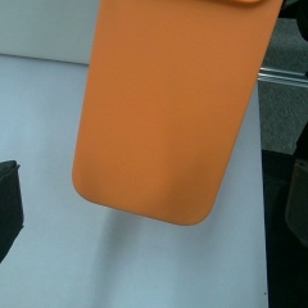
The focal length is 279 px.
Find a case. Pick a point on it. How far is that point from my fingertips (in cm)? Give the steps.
Where the fingertips would meet: pixel (150, 169), depth: about 11.2 cm
Case: pixel (173, 108), depth: about 12.2 cm
Ahead = object depth - fingertip depth = 12.2 - 11.2 = 1.0 cm
Right of the fingertips: about 1.1 cm
Down from the fingertips: about -2.6 cm
Distance = sqrt(ahead^2 + right^2 + down^2) = sqrt(1.0^2 + 1.1^2 + (-2.6)^2) = 3.0 cm
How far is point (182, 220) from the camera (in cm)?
13.8
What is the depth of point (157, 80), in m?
0.120
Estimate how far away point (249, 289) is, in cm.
17.4
